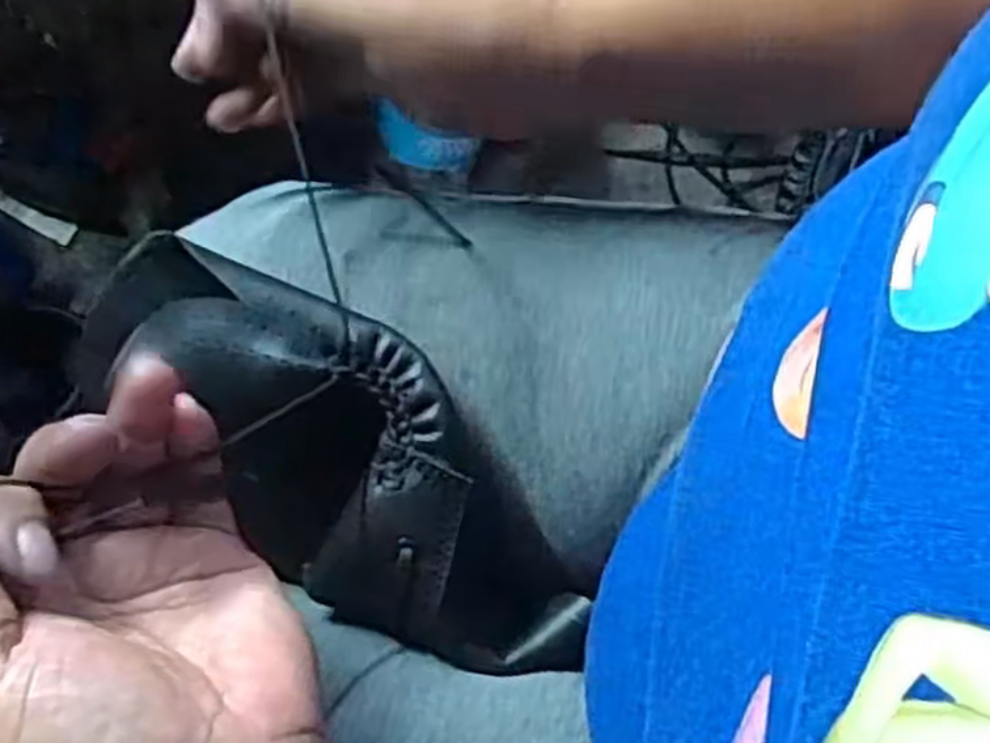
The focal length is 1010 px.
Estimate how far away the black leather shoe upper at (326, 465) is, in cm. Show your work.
Opposite edges: (124, 257), (580, 663)
Real size ≈ 20.9 cm
Apparent size = sqrt((580 - 124)^2 + (663 - 257)^2) = 611 px
Distance = focal length * real size / apparent size = 1010 * 20.9 / 611 = 34.5 cm
